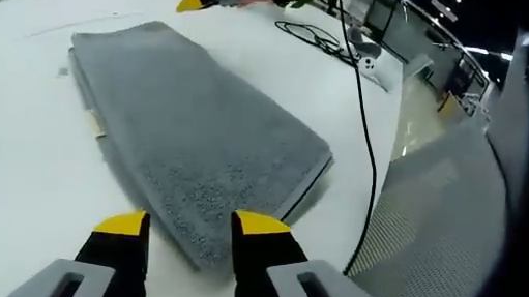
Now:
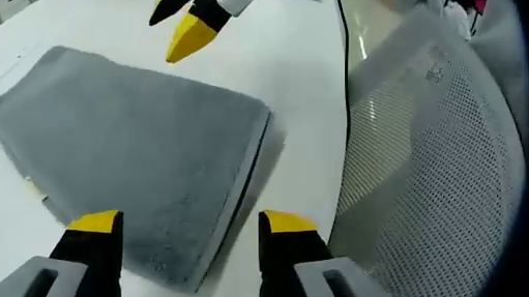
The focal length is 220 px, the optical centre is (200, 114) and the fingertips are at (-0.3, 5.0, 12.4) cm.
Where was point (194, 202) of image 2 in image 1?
[251, 197]
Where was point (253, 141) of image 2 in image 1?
[311, 172]
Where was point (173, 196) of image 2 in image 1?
[234, 184]
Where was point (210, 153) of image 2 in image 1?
[277, 166]
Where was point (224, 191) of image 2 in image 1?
[278, 200]
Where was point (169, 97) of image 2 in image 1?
[251, 108]
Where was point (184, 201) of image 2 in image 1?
[242, 193]
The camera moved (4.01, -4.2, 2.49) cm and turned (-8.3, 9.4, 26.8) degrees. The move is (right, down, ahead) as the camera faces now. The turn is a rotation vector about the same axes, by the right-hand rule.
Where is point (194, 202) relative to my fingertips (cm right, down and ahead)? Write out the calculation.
Match in image 1: (251, 197)
Lens distortion: small
Without the rotation = (251, 197) rotated by (8.3, -9.4, -26.8) degrees = (237, 140)
Shift in y = 140 - 202 = -62 px
Pixels from centre = 140 - 114 = 26 px
Depth = (focal length × move down - pixels from centre × move ahead) / shift = (220 × (-4.2) - 26 × 2.49) / (-62) = (-924 - 64.74) / (-62) = -988.74 / (-62) = 15.9 cm
Right of the camera ≈ -0.5 cm
Down from the camera ≈ 6.8 cm
Offset = (right, down, depth) - fingertips = (-0.5, 6.8, 15.9) - (-0.3, 5.0, 12.4) = (-0.2, 1.8, 3.5) cm
Would the fingertips close on that exact spot? no
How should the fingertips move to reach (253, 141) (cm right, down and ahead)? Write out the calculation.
Match in image 1: (311, 172)
Lens distortion: large, but it mostly cancels out here
Without the rotation = (311, 172) rotated by (8.3, -9.4, -26.8) degrees = (275, 94)
Shift in y = 94 - 141 = -47 px
Pixels from centre = 94 - 114 = -20 px
Depth = (focal length × move down - pixels from centre × move ahead) / shift = (220 × (-4.2) - (-20) × 2.49) / (-47) = (-924 - (-49.8)) / (-47) = -874.2 / (-47) = 18.6 cm
Right of the camera ≈ 4.6 cm
Down from the camera ≈ 2.4 cm
Offset = (right, down, depth) - fingertips = (4.6, 2.4, 18.6) - (-0.3, 5.0, 12.4) = (4.9, -2.6, 6.2) cm
Would the fingertips close on that exact spot? no
